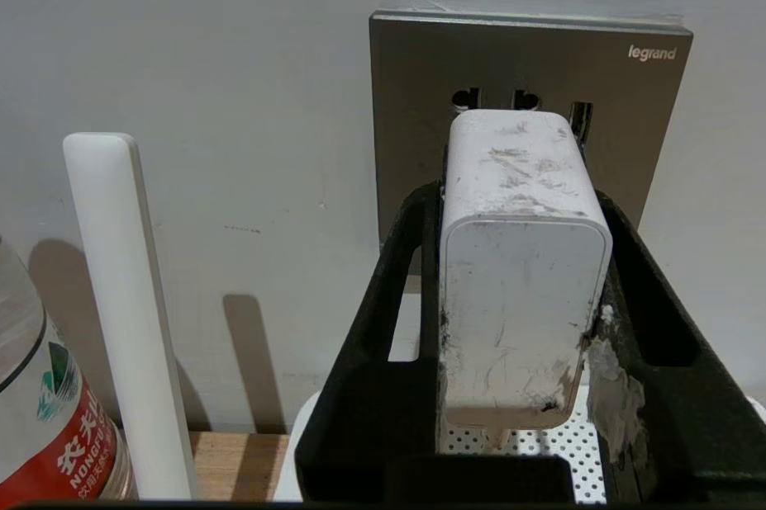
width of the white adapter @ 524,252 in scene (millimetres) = 31
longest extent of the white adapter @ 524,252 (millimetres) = 72
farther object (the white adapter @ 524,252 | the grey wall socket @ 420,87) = grey wall socket
